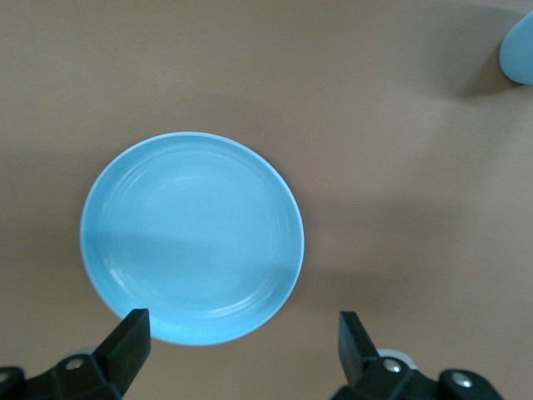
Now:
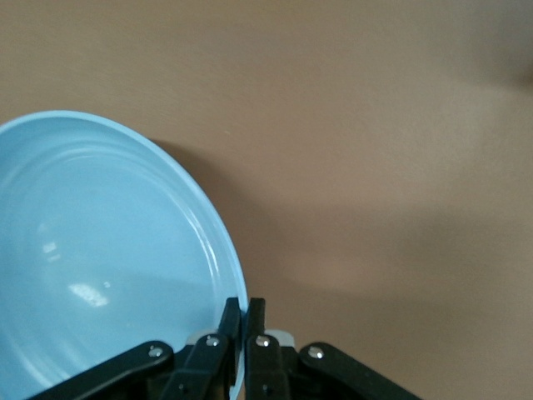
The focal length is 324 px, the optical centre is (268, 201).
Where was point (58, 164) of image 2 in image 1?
[153, 160]
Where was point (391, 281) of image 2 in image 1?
[376, 233]
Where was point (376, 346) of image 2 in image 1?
[366, 279]
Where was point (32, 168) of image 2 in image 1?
[136, 163]
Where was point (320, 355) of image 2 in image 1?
on the gripper
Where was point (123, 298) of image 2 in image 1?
[194, 250]
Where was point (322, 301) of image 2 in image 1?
[329, 248]
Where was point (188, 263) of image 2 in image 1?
[239, 224]
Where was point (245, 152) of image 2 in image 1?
[275, 148]
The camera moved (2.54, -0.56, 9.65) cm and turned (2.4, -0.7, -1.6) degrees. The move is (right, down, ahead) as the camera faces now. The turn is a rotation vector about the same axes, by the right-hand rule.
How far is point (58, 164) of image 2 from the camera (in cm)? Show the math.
In image 1: (153, 160)
Lens distortion: small
Corrected for the turn = (153, 160) rotated by (-2.4, 0.7, 1.6) degrees = (159, 171)
Disparity in x = 159 - 58 = 101 px
Pixels from centre = 159 - 268 = -109 px
Depth = (focal length * move right - pixels from centre * move ahead) / disparity = (324 * 2.54 - (-109) * 9.65) / 101 = (822.96 - (-1051.85)) / 101 = 1874.81 / 101 = 18.6 cm
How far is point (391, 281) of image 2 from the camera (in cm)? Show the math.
In image 1: (376, 233)
Lens distortion: small
Corrected for the turn = (376, 233) rotated by (-2.4, 0.7, 1.6) degrees = (380, 250)
Disparity in y = 250 - 281 = -31 px
Pixels from centre = 250 - 201 = 49 px
Depth = (focal length * move down - pixels from centre * move ahead) / disparity = (324 * (-0.56) - 49 * 9.65) / (-31) = (-181.44 - 472.85) / (-31) = -654.29 / (-31) = 21.1 cm
